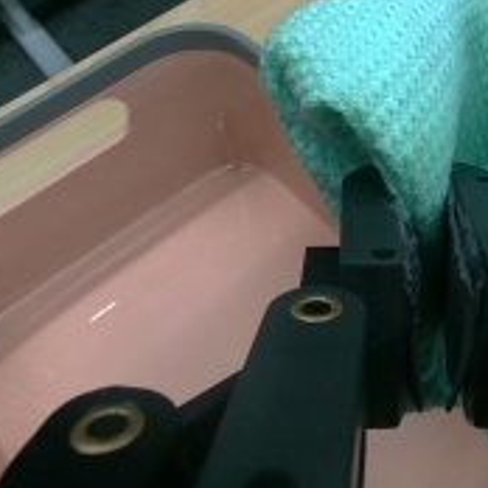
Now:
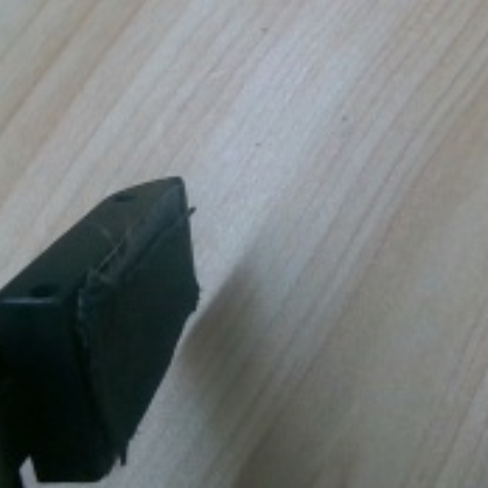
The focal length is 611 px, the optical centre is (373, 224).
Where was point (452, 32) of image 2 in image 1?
out of view
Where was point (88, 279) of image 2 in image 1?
on the gripper
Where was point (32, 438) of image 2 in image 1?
on the gripper
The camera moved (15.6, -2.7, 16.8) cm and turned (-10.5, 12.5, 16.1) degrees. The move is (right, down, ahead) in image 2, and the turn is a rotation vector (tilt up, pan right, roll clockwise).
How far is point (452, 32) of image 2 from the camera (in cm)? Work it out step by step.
Match in image 1: out of view, so can't triangulate
Depth ≈ 12.8 cm
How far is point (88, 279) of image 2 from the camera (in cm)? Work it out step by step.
Match in image 1: it moves with the camera, so can't triangulate
Depth ≈ 6.6 cm
